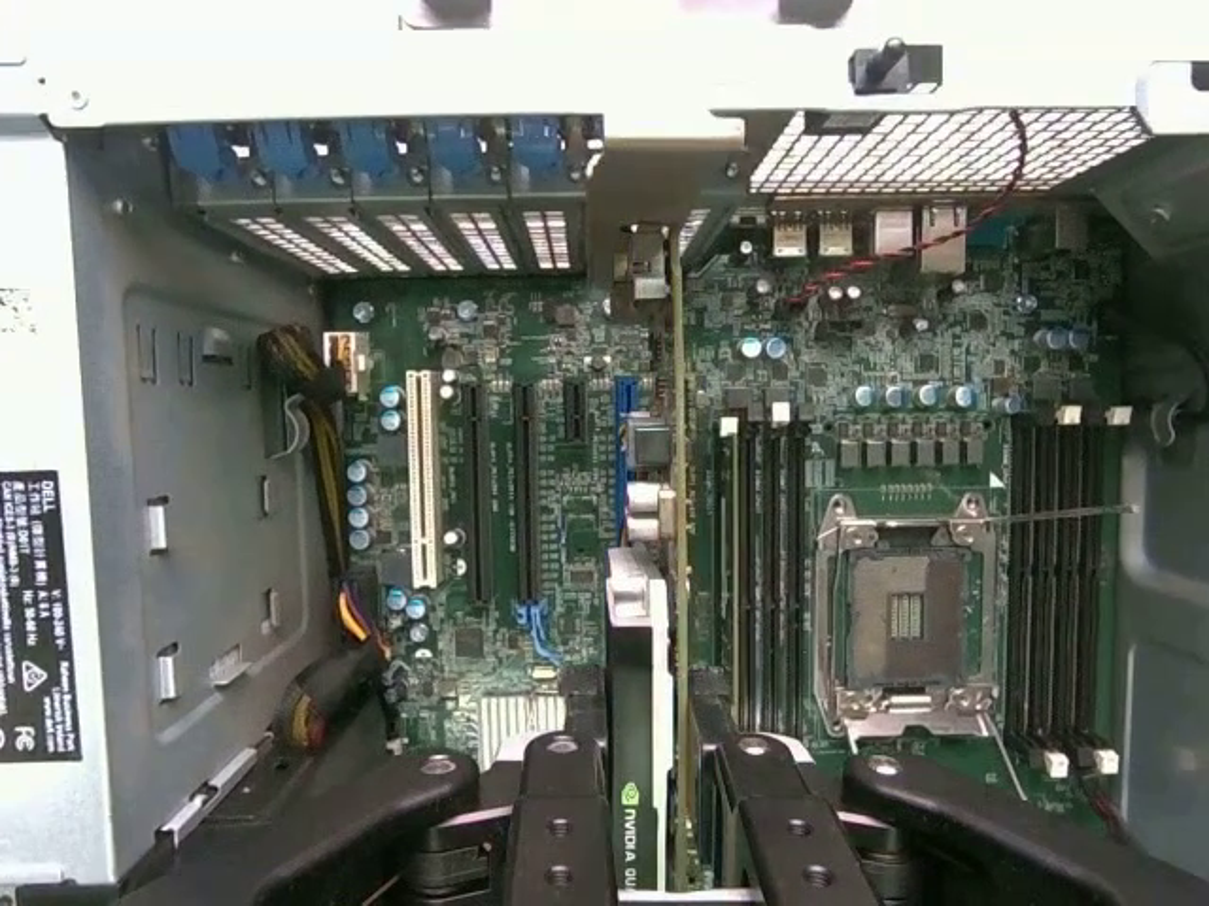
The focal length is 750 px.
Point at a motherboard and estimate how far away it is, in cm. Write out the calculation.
Location: (903, 425)
Endpoints: (348, 491), (1111, 520)
Size in pixels = √((1111 − 348)² + (520 − 491)²) = 764 px
Actual size ≈ 31.4 cm
Distance from the camera = focal length × actual size / size in pixels = 750 × 31.4 / 764 = 30.8 cm
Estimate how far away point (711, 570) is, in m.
0.306
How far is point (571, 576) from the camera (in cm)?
30.6
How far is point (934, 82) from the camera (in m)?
0.152
